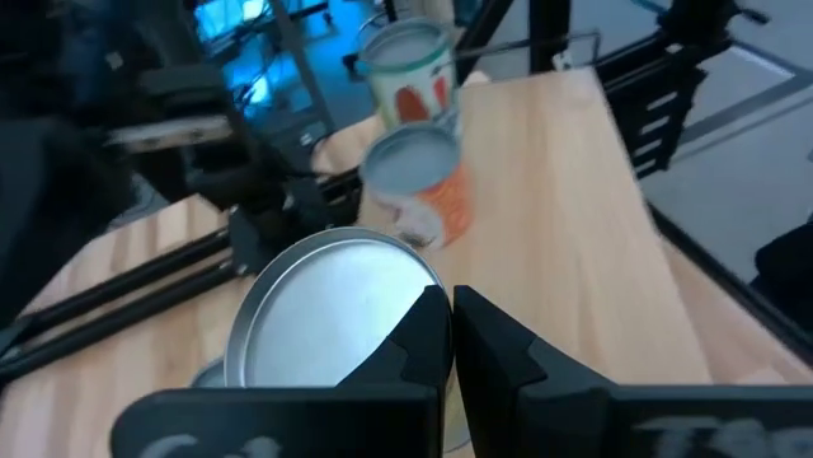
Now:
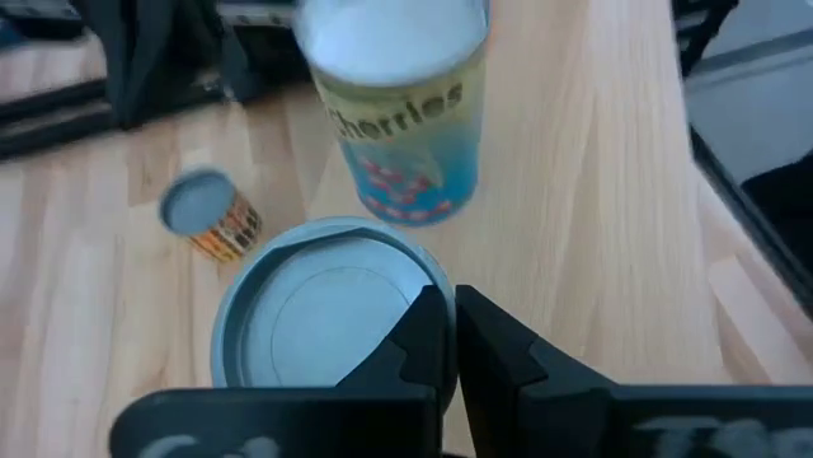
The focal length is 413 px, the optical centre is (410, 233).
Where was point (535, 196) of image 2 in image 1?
hidden
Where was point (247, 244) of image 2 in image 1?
hidden
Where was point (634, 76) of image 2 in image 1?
[606, 228]
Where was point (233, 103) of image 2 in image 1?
[247, 274]
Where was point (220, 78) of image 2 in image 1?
[233, 253]
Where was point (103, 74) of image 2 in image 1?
[132, 264]
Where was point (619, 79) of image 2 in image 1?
[592, 233]
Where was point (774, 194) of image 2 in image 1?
[798, 259]
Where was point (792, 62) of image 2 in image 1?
[773, 116]
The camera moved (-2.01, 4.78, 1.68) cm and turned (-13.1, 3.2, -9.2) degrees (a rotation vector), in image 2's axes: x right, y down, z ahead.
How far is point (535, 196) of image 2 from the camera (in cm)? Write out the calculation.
In image 1: hidden, so can't triangulate
Depth ≈ 20.7 cm
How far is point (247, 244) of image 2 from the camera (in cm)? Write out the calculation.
In image 1: hidden, so can't triangulate
Depth ≈ 36.8 cm
